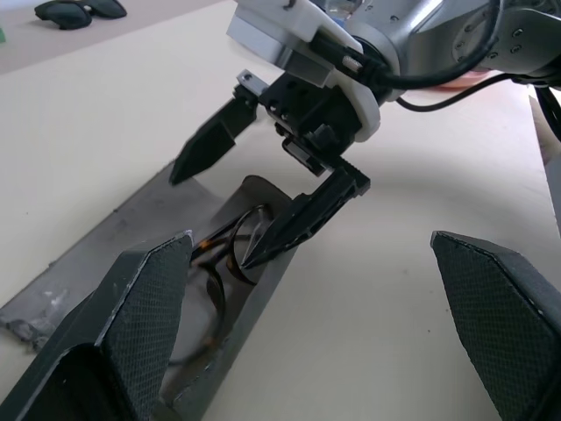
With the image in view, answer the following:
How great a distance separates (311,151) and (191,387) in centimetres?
14.3

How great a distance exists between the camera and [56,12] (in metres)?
0.501

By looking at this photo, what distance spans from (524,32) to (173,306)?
0.813ft

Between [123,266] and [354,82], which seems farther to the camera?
[354,82]

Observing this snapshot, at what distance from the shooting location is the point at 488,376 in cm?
7.5

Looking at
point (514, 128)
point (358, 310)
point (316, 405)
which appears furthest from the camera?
point (514, 128)

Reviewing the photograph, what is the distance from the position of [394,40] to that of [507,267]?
0.171 metres

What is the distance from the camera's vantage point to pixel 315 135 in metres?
0.199

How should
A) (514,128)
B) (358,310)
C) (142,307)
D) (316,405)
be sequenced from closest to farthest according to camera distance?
1. (142,307)
2. (316,405)
3. (358,310)
4. (514,128)

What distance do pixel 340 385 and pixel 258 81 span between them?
0.643ft

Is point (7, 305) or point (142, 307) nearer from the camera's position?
point (142, 307)

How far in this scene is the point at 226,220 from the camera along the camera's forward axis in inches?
9.48

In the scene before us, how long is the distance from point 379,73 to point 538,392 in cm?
13.7

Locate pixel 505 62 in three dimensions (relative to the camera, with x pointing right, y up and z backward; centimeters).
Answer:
(14.6, 9.8, -22.4)

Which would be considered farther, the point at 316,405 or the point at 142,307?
the point at 316,405

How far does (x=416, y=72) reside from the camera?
21.1cm

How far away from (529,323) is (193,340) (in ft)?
0.544

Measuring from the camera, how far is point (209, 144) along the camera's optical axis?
0.805 feet

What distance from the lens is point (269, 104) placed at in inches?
8.53

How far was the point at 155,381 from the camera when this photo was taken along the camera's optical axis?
0.072 meters

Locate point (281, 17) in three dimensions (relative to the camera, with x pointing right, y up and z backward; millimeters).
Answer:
(0, 80, -141)

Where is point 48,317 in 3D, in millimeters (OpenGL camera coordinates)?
(-130, -59, -189)

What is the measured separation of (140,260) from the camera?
7.3 centimetres
